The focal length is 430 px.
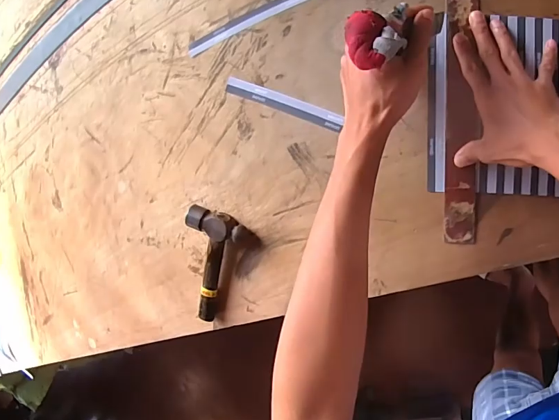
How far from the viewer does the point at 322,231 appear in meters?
0.34

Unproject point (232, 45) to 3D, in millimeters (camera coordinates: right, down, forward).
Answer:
(-72, -205, 516)

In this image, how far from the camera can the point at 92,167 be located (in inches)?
25.52

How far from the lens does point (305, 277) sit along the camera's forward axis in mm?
334

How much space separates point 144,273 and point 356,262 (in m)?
0.43

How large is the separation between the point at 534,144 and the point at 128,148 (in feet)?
1.77

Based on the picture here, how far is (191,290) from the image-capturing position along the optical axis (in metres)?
0.62

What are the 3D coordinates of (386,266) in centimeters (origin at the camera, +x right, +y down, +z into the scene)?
(12.8, 6.7, 49.4)

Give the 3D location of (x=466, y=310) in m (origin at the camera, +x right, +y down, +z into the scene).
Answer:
(0.561, 0.302, 1.176)

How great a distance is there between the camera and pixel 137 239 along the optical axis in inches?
25.57

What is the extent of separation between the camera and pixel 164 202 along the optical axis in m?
0.61

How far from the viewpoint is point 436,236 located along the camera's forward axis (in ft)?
1.50

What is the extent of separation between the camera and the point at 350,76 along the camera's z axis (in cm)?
36.0

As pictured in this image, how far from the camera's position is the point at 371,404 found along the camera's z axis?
136.9cm
